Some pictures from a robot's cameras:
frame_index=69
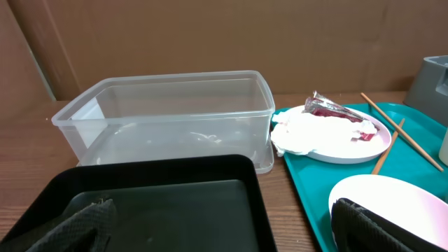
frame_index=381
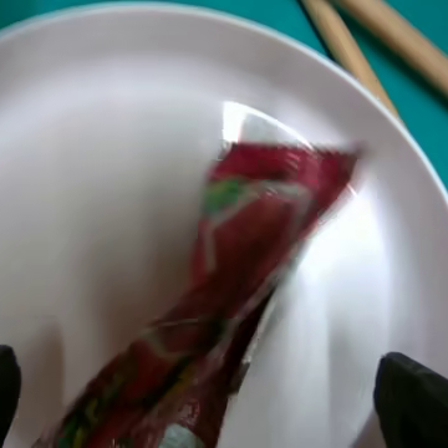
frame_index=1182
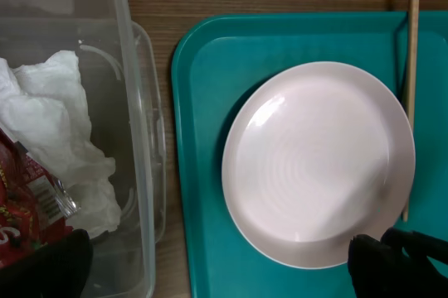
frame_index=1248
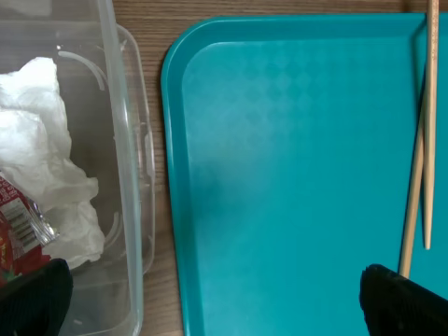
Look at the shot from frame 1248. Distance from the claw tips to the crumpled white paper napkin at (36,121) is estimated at 157 mm.
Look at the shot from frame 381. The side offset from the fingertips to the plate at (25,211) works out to 56 mm left.
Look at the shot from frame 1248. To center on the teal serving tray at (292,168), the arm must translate right.
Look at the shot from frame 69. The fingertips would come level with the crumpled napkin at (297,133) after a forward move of 254 mm.
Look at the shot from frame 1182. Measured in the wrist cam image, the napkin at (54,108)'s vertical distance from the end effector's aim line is 17 mm up.
